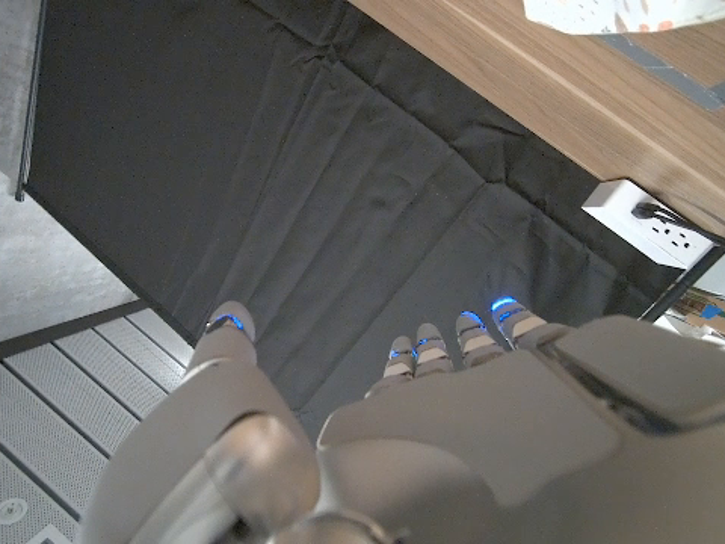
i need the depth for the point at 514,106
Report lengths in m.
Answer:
0.533 meters.
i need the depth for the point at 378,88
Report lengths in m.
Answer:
0.677 meters.
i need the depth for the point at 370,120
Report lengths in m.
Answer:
0.695 meters.
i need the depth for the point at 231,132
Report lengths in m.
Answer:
0.770 meters.
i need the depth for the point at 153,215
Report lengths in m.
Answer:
0.872 meters.
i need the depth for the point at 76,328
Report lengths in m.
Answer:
1.444 meters.
